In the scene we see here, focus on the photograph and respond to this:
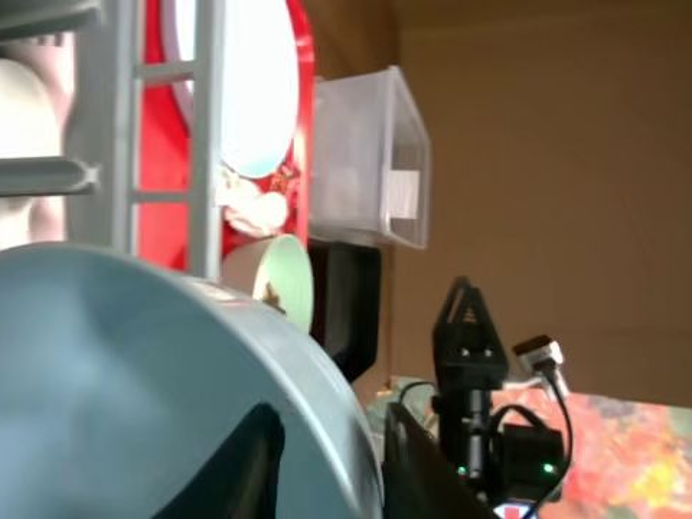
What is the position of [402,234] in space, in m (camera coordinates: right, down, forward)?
(0.092, -0.041, 0.768)

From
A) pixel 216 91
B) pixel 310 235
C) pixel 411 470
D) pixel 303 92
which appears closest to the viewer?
pixel 411 470

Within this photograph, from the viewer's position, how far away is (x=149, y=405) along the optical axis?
150 mm

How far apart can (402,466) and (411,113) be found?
594 mm

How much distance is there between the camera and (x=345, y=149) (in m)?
0.51

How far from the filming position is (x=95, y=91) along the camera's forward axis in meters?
0.20

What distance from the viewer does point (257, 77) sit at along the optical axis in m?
0.40

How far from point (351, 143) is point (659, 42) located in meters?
0.73

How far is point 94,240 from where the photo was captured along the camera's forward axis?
7.73 inches

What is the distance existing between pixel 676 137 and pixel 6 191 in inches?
40.45

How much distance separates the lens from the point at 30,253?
0.395ft

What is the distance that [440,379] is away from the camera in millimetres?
475

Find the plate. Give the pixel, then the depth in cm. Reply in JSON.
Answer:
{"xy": [87, 389], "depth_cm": 14.8}

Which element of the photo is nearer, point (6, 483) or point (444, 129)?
point (6, 483)

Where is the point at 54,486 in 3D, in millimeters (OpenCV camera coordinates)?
(-92, 72, 143)

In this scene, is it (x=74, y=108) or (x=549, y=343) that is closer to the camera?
(x=74, y=108)

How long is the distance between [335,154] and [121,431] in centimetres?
40.8

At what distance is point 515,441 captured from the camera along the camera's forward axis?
47.6 centimetres
